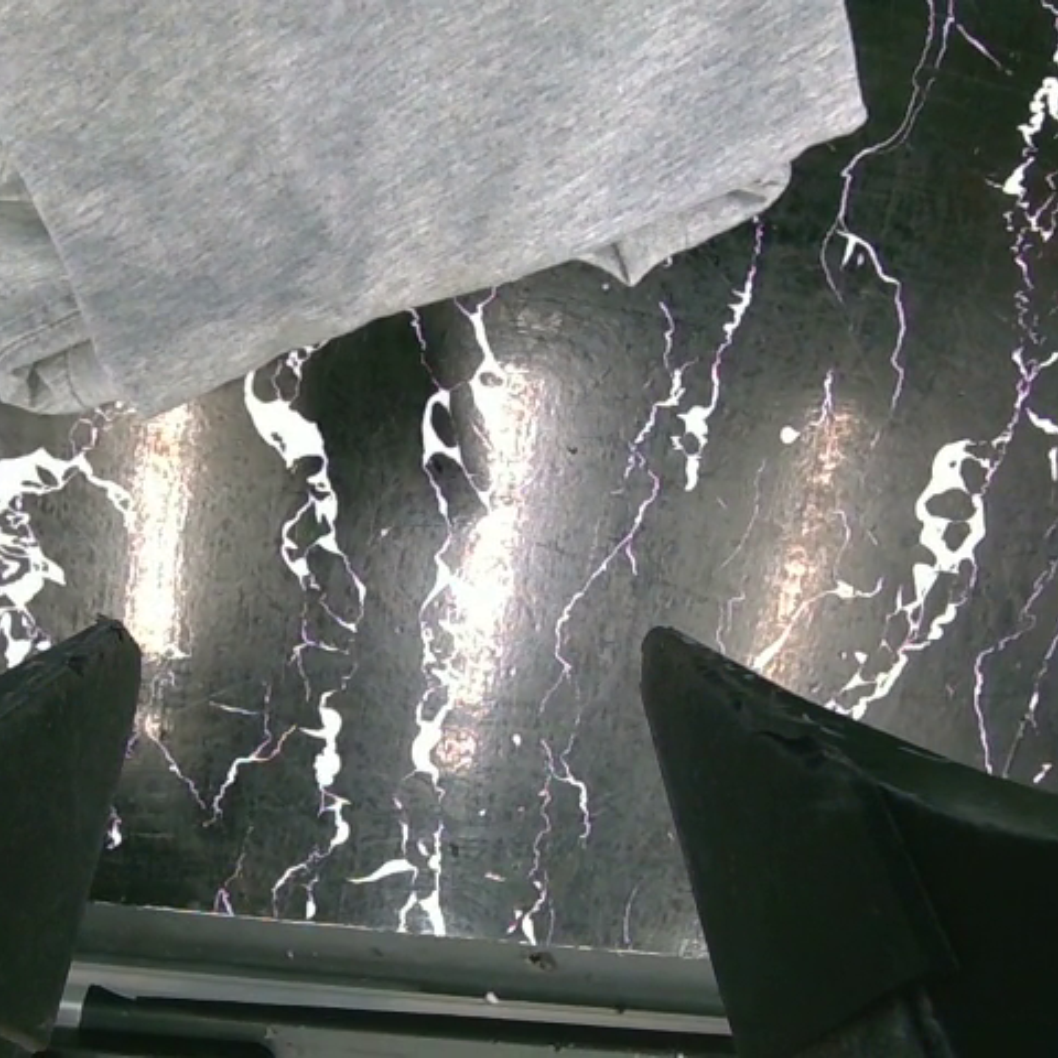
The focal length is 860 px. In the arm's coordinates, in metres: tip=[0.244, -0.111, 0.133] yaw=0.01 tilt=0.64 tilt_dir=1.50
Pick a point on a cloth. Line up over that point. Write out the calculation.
Cloth: pixel (186, 192)
Where the gripper would land: (375, 507)
Error right in the image ≈ -0.050 m
Error up in the image ≈ 0.089 m
Image right, in the arm's axes = (cos(yaw), sin(yaw)) = (cos(0.01), sin(0.01)) = (1.000, 0.010)
Image up, in the arm's axes = (-sin(yaw), cos(yaw)) = (-0.010, 1.000)
Move = error right × image right + error up × image up = -0.050 × (1.000, 0.010) + 0.089 × (-0.010, 1.000) = (-0.051, 0.088) m
New position = tip + move = (0.244, -0.111) + (-0.051, 0.088) = (0.193, -0.023) m
Length of the move = √((-0.051)² + 0.088²) = 0.102 m
Lined up to begin with (within 0.02 m)? 0.102 ≥ 0.02, so no
